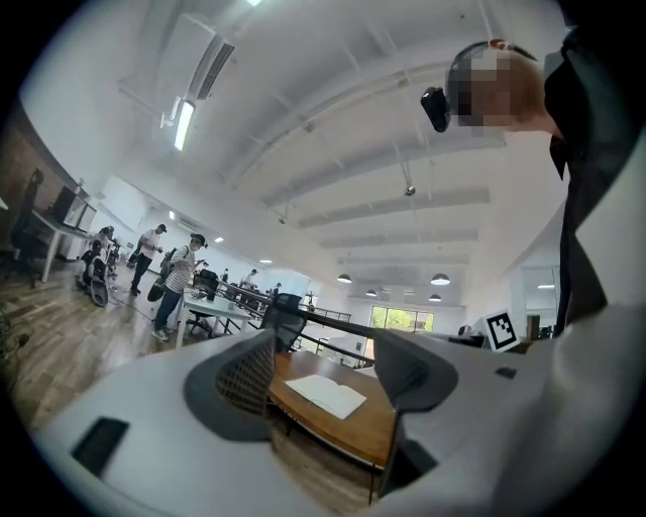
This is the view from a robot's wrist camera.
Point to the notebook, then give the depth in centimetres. 325,396, 48 cm
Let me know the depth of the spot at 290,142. Roughly 228 cm from the viewpoint.
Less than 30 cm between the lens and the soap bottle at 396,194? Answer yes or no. I can't tell, because I don't see any soap bottle.
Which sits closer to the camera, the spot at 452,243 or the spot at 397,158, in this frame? Closer: the spot at 397,158
